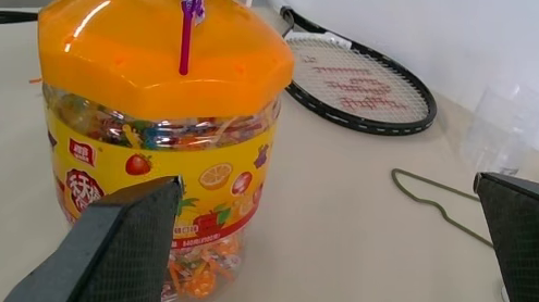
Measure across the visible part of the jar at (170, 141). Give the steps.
Actual size ~ 13.8 cm
Endpoints: (45, 110), (267, 165)
Size in pixels = sqrt((267 - 45)**2 + (165 - 110)**2) = 229 px
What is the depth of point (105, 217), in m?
0.07
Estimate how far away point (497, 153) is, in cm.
57.7
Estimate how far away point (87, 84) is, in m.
0.22
